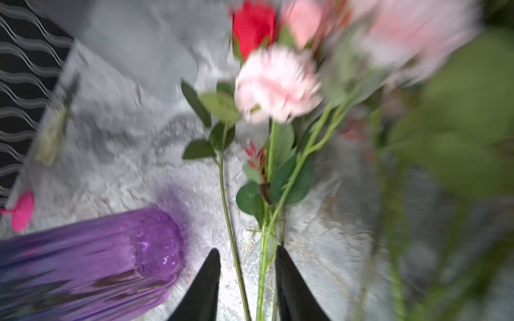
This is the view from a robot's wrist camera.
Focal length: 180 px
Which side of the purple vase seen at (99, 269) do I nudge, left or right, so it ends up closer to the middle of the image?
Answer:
left
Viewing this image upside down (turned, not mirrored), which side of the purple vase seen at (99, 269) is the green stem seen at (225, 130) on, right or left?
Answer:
left
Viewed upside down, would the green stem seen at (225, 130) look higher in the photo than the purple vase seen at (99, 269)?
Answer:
no
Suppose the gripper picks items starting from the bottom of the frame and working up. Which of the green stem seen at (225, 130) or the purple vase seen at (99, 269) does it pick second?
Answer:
the green stem
